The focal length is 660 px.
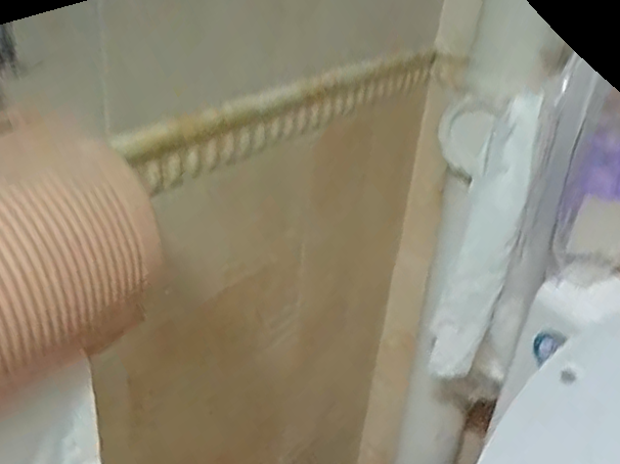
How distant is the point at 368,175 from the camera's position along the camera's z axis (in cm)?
99.1

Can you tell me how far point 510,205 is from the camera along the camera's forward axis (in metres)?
0.749

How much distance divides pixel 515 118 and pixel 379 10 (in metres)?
0.424

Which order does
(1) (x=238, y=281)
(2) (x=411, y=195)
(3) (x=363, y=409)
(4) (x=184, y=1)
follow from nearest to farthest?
(4) (x=184, y=1) < (1) (x=238, y=281) < (2) (x=411, y=195) < (3) (x=363, y=409)

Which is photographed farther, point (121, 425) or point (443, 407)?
point (443, 407)

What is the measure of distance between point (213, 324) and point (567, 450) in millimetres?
421

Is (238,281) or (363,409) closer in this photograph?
(238,281)

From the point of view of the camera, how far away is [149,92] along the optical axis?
2.203 ft

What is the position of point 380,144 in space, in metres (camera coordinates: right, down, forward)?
(0.103, -0.129, 0.977)

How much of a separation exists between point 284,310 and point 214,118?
346 millimetres

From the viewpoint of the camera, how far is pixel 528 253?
0.760m

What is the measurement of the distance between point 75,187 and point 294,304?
0.444 m

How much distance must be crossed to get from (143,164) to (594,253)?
0.494 meters

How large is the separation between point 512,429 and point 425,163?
0.482 metres

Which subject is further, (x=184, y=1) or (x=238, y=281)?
(x=238, y=281)

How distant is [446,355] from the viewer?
82.9 centimetres

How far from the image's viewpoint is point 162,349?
71.7 centimetres

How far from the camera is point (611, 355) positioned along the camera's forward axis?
681mm

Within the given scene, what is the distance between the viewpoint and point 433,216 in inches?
46.61

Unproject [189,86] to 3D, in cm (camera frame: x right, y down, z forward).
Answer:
(-13.6, -16.5, 74.7)

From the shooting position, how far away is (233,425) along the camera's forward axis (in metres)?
0.912

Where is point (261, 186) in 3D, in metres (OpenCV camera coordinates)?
(-0.058, -0.054, 0.790)

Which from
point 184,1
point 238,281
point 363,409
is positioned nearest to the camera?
point 184,1
